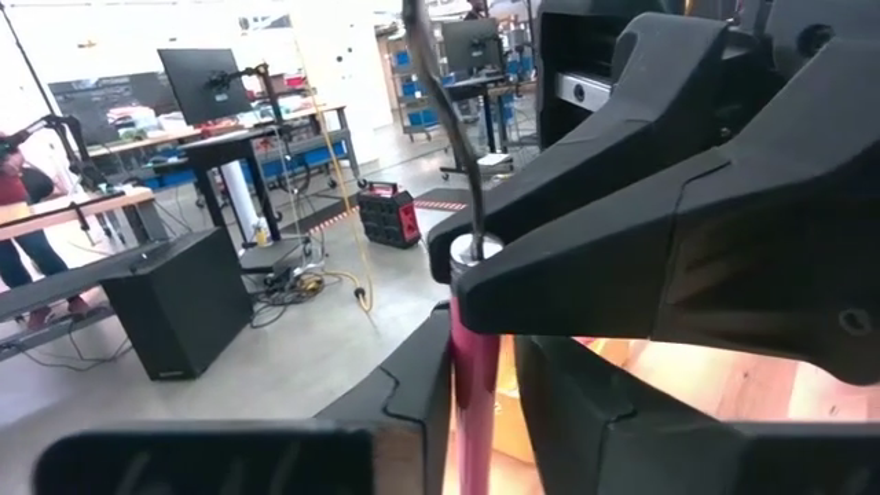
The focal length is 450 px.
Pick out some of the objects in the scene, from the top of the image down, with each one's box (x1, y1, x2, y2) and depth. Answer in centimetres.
black computer monitor: [441, 18, 503, 72]; 417.0 cm
yellow cable: [294, 37, 374, 314]; 261.3 cm
black computer monitor: [158, 50, 252, 125]; 258.8 cm
black standing desk: [440, 74, 507, 179]; 432.1 cm
black standing desk: [153, 125, 302, 274]; 280.8 cm
blue storage bin: [164, 170, 195, 187]; 313.6 cm
wooden workbench: [0, 187, 166, 242]; 195.7 cm
black speaker box: [102, 228, 253, 381]; 205.2 cm

